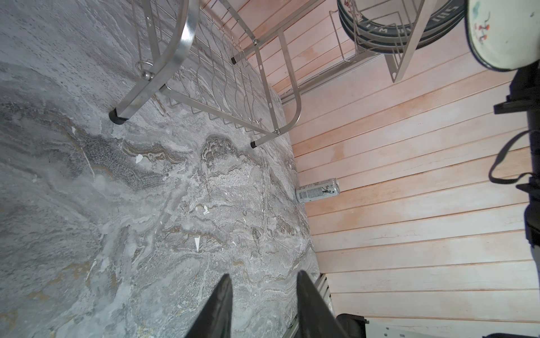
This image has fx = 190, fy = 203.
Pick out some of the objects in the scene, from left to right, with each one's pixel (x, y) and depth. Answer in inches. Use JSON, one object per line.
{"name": "metal dish rack", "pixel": [193, 60], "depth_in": 14.9}
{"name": "metal dish rack", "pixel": [311, 82], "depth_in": 32.3}
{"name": "silver can", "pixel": [329, 188], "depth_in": 25.0}

